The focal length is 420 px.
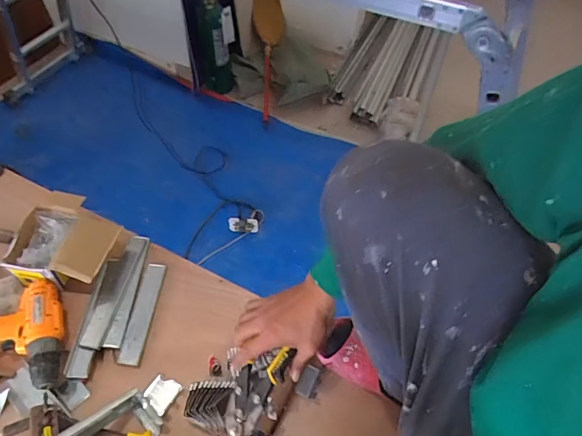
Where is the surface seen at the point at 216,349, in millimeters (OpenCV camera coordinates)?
(-132, 232, 730)

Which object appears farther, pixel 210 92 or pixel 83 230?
pixel 210 92

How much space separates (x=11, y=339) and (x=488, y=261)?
723 millimetres

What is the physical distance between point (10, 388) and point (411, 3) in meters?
1.04

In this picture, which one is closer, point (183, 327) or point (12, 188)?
point (183, 327)

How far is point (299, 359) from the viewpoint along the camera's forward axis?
0.61m

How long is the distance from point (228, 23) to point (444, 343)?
1958mm

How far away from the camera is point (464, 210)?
0.33 m

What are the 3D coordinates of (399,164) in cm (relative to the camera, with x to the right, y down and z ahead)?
(8.6, -4.2, 33.3)

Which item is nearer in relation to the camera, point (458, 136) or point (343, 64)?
point (458, 136)

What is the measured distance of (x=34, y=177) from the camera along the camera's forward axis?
1980 millimetres

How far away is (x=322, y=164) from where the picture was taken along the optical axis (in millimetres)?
1800

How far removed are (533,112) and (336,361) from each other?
20.13 inches

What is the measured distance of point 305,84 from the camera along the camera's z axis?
2.08m

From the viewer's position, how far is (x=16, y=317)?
694mm

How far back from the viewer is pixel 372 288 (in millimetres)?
371

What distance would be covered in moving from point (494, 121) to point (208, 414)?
548 mm

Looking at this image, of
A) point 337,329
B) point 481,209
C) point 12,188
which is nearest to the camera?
point 481,209

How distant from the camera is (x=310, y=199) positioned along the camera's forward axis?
66.82 inches

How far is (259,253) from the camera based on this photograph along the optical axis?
166.6 centimetres

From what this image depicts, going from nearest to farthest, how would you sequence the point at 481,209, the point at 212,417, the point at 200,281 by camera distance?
the point at 481,209
the point at 212,417
the point at 200,281

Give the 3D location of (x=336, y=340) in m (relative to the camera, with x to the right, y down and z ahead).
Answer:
(0.078, 0.209, 0.717)

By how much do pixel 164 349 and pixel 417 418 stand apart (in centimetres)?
49.1
